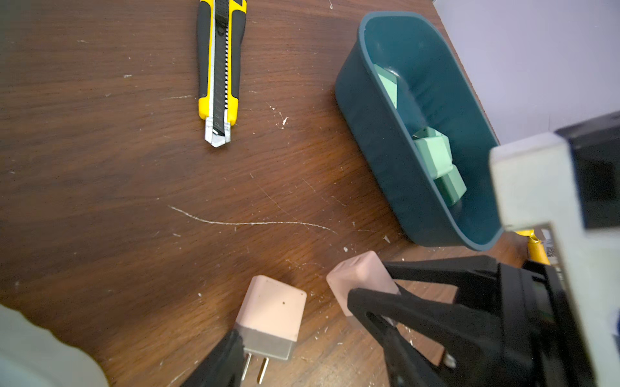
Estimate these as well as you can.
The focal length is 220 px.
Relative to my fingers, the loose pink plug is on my left.
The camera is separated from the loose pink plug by 14.4 centimetres.
